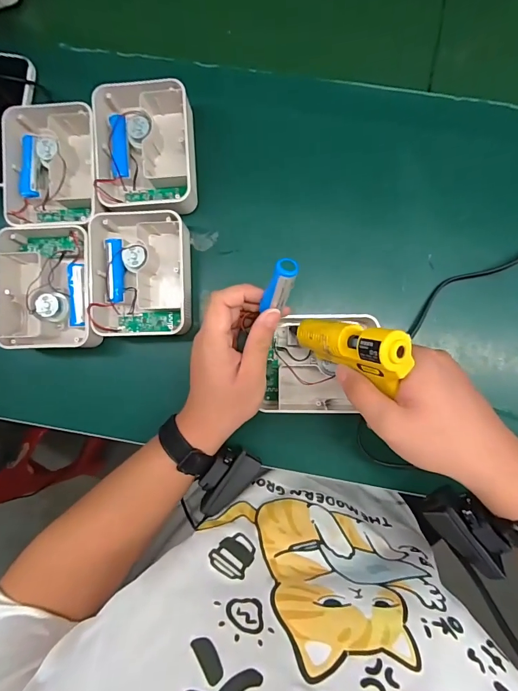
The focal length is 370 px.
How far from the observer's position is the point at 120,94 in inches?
15.63

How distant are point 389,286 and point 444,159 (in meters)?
0.157

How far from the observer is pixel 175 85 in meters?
0.382

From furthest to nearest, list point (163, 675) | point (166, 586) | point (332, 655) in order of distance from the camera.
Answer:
point (166, 586) > point (332, 655) > point (163, 675)

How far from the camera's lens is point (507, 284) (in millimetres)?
405

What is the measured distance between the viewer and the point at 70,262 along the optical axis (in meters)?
0.397

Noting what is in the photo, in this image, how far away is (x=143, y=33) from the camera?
1.460 ft

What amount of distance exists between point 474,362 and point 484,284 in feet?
0.279

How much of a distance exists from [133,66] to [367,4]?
0.905ft

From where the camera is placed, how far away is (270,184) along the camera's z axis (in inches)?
16.74

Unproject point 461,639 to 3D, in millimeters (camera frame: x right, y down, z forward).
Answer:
(135, 195, 245)

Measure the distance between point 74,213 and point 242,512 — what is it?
0.367 meters

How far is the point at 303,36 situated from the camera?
0.424 meters

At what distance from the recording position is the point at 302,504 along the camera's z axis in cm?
38.7

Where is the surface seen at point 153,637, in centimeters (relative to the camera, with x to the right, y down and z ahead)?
(-6.5, 18.0, 22.7)

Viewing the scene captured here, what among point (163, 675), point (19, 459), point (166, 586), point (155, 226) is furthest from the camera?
point (19, 459)

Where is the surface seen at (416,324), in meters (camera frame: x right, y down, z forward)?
(0.174, -0.024, 0.407)

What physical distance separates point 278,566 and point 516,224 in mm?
426

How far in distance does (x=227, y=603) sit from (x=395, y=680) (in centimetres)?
11.0

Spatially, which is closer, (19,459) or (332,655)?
(332,655)

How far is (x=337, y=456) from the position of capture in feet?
1.330

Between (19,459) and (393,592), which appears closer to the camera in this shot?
(393,592)

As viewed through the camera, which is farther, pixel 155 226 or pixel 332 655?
pixel 155 226
